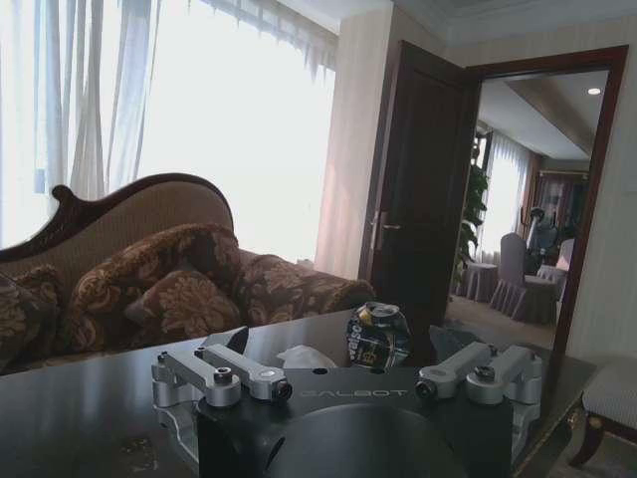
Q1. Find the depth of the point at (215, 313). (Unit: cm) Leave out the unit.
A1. 150.7

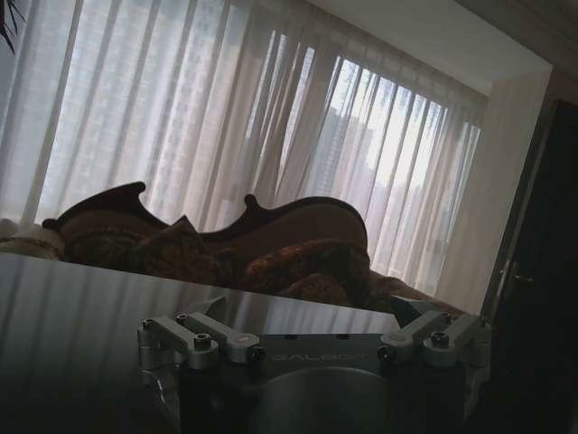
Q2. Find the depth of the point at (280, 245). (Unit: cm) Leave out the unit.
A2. 190.5

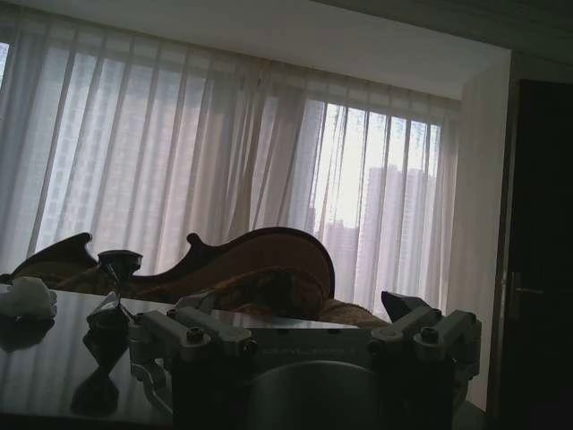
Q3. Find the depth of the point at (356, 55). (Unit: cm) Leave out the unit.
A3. 221.3

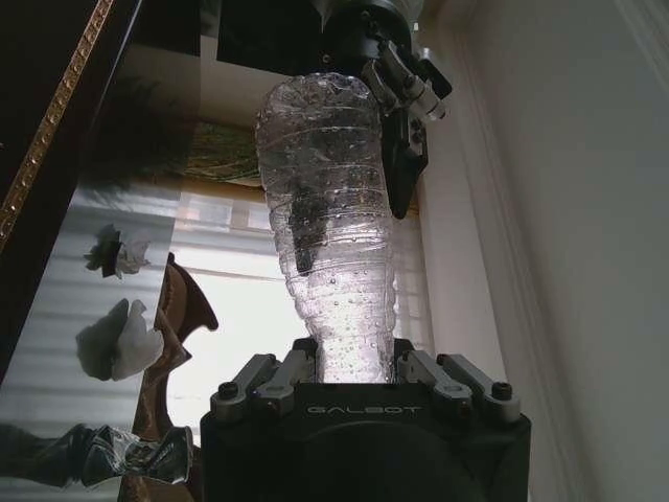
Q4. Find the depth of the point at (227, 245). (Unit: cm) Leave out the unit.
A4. 278.4

